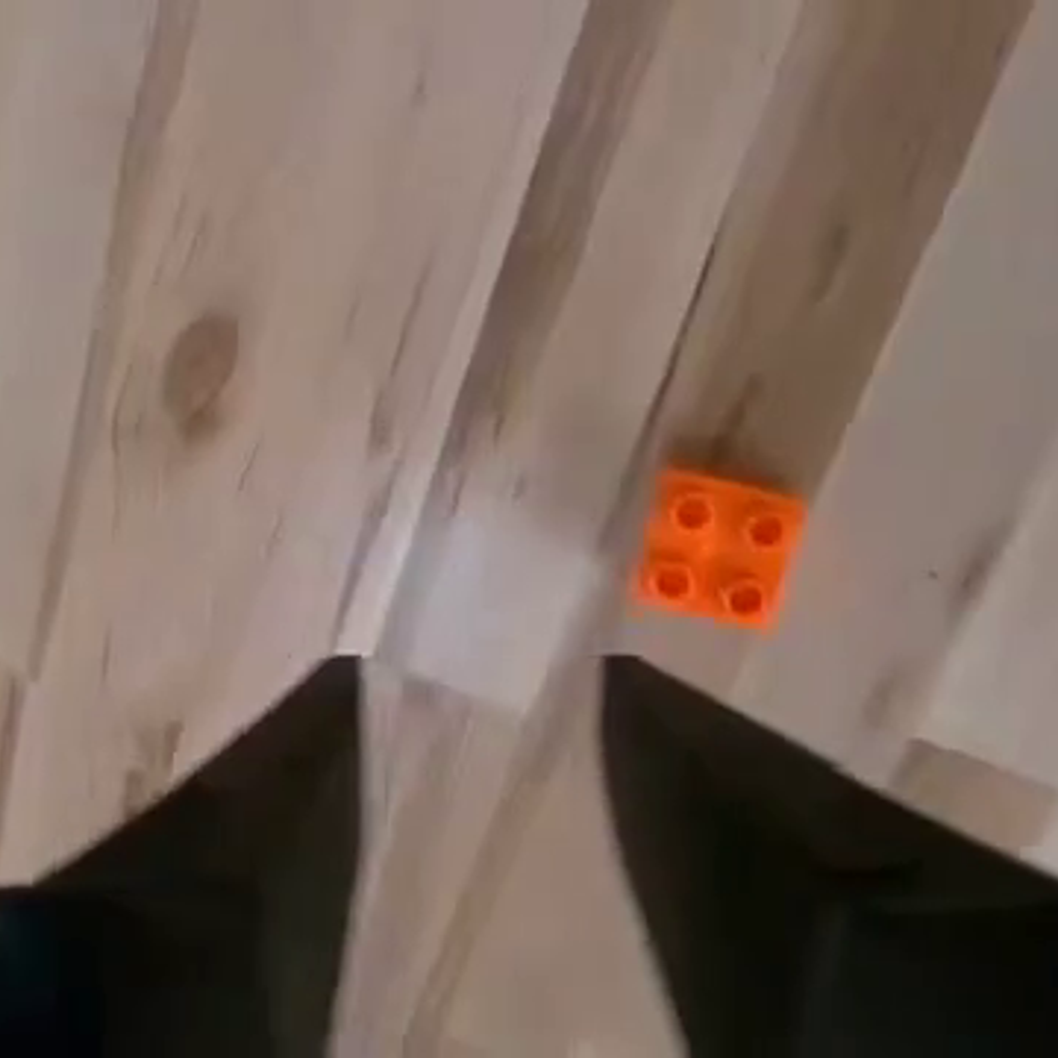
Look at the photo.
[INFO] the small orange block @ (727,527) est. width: 3.2cm
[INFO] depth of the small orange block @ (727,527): 21.6cm
